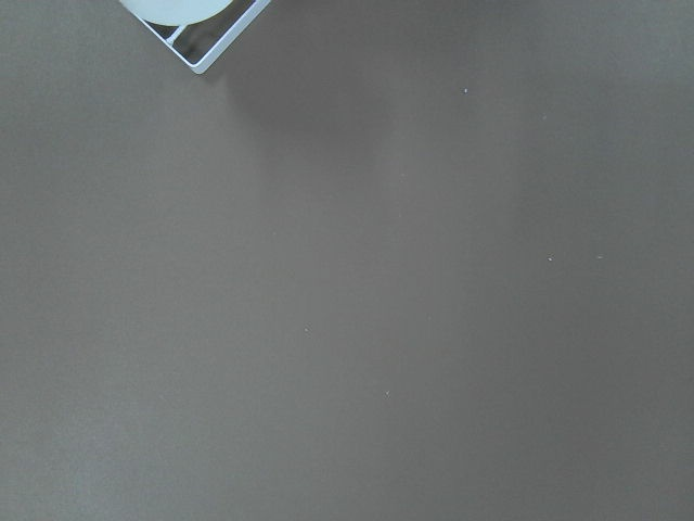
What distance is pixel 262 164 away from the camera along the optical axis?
1.144 ft

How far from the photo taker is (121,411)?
35.2cm

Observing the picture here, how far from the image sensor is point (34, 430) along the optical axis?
0.351 meters

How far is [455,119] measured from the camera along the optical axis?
1.150ft

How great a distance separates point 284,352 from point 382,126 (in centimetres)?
17.1

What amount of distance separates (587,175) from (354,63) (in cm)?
18.0

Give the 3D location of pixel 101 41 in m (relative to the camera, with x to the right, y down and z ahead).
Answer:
(-0.168, -0.152, 0.344)

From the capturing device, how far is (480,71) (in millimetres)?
350

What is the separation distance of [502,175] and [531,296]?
88mm

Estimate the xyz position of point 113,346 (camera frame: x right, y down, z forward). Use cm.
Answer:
(-16.3, 5.8, 35.1)

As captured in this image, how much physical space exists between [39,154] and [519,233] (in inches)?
13.26

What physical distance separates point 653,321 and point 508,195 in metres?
0.138

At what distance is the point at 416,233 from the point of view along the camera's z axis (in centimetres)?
35.2

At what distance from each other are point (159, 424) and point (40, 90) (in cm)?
24.5

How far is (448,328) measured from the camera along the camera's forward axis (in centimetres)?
35.5

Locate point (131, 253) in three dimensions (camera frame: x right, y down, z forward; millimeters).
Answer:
(-149, -7, 349)

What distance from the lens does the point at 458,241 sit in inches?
13.90

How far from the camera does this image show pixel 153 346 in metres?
0.351
